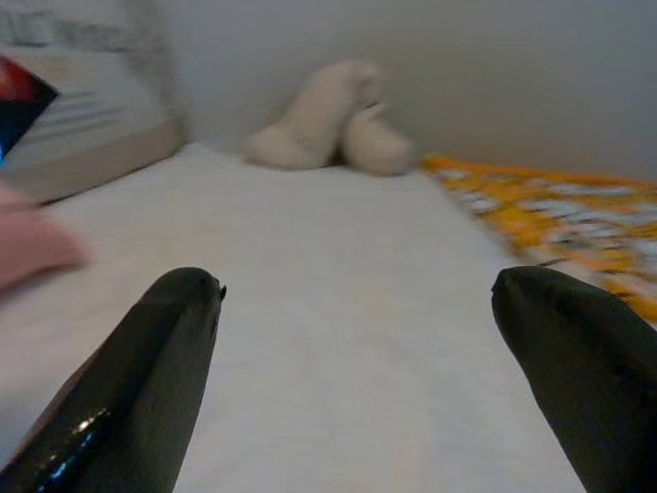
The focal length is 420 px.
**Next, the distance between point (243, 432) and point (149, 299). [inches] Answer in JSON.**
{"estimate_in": 10.6}

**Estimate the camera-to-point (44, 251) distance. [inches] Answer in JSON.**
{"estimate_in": 17.7}

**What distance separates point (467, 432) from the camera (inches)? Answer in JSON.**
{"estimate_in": 12.9}

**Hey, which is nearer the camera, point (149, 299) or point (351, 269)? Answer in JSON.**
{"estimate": "point (149, 299)"}

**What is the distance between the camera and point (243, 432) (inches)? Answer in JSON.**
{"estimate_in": 12.3}

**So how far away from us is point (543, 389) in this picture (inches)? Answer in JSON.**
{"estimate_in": 3.3}

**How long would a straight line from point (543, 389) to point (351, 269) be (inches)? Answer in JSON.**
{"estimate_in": 19.8}

